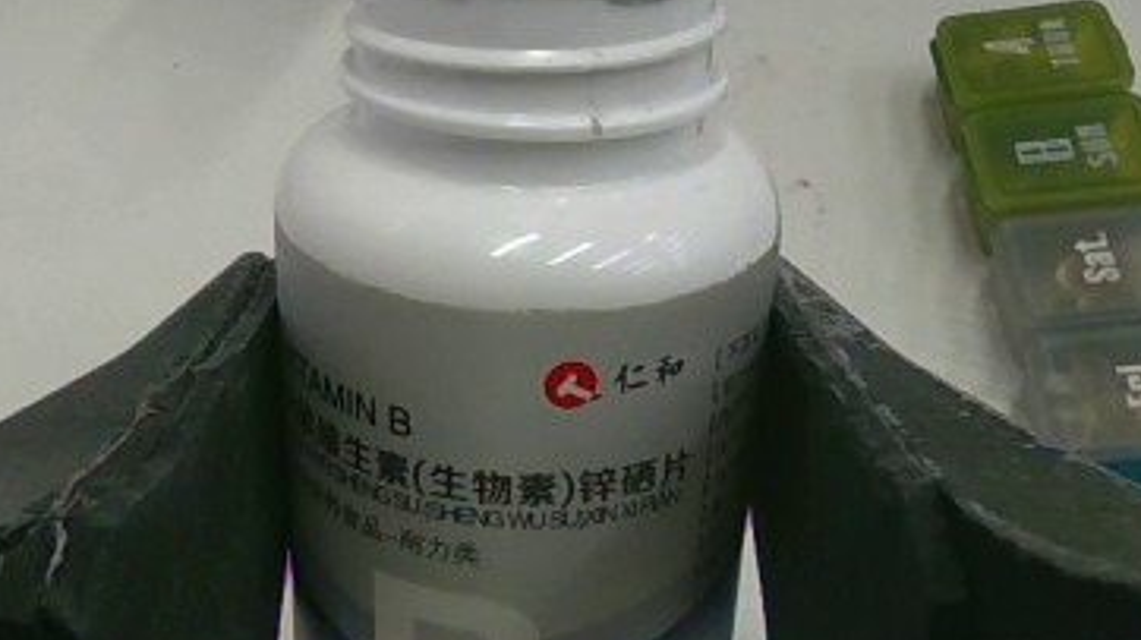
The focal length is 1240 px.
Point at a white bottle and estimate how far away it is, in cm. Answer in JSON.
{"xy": [531, 228], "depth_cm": 10.5}
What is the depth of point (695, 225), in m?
0.110
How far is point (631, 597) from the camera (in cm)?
11.5
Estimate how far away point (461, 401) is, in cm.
10.7
